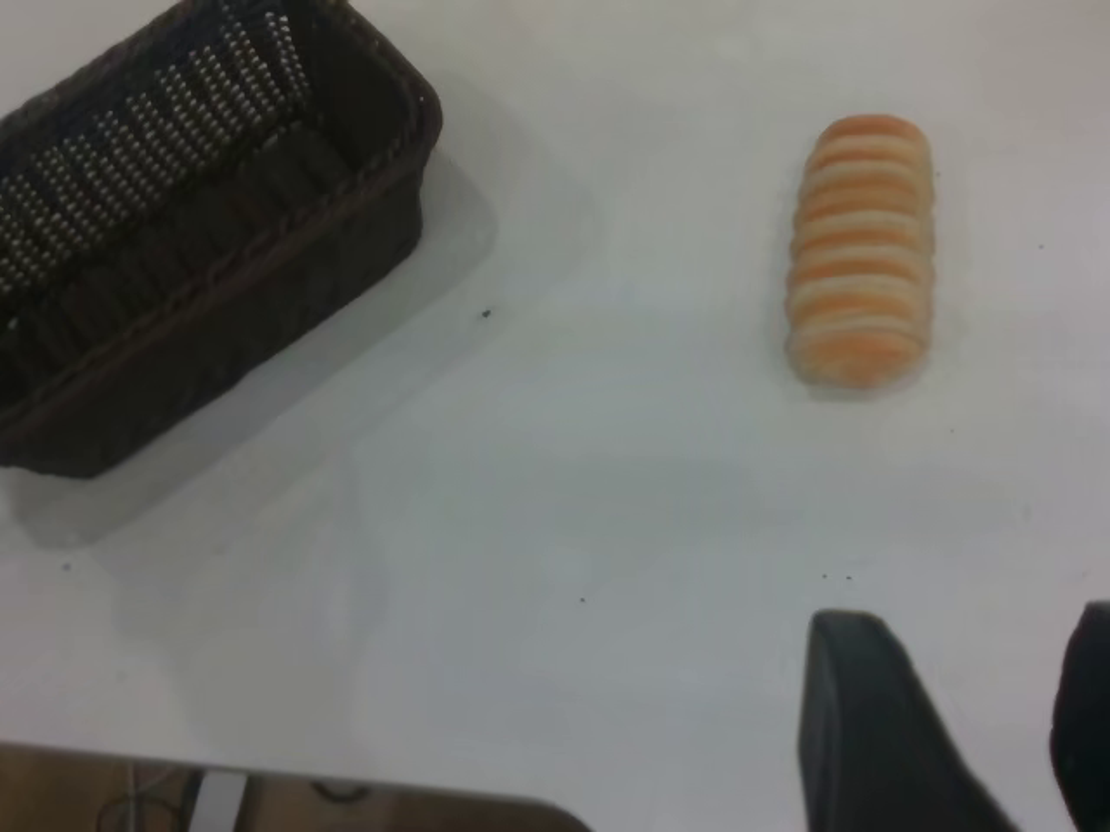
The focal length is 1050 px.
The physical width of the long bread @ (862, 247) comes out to 0.06 meters.
